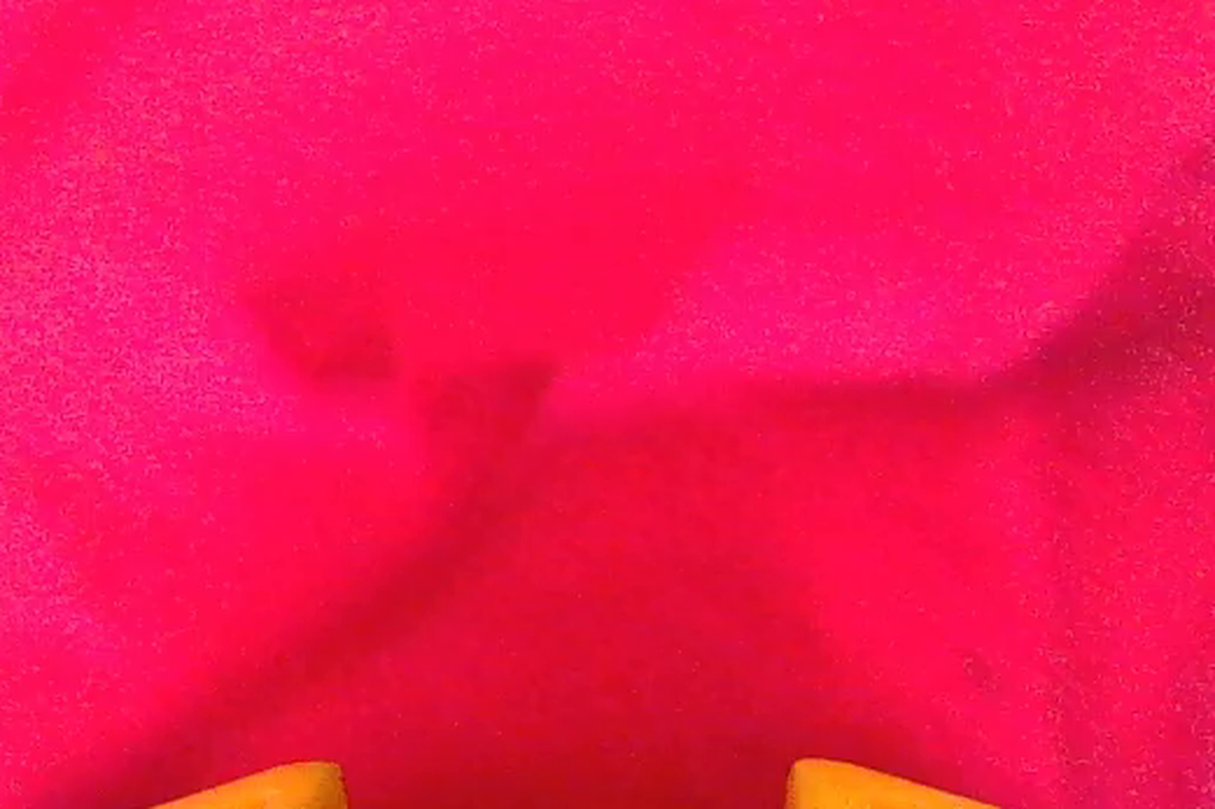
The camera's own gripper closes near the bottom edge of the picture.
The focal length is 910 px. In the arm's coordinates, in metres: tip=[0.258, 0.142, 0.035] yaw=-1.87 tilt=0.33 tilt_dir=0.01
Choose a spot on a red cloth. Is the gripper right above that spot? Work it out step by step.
Red cloth: at (560, 374)
Going straight down, the gripper lands at: (580, 732)
Gap right in the picture ≈ -0.002 m
Gap up in the picture ≈ 0.043 m
Picture right, in the arm's axes = (cos(yaw), sin(yaw)) = (cos(-1.87), sin(-1.87)) = (-0.295, -0.956)
Picture up, in the arm's axes = (-sin(yaw), cos(yaw)) = (0.956, -0.295)
Move = gap right · picture right + gap up · picture up = -0.002 · (-0.295, -0.956) + 0.043 · (0.956, -0.295) = (0.042, -0.011) m
Goal = tip + move = (0.258, 0.142) + (0.042, -0.011) = (0.300, 0.131) m
Distance to move = √(0.042² + (-0.011)²) = 0.043 m
Lined up (within 0.02 m)? 0.043 ≥ 0.02, so no
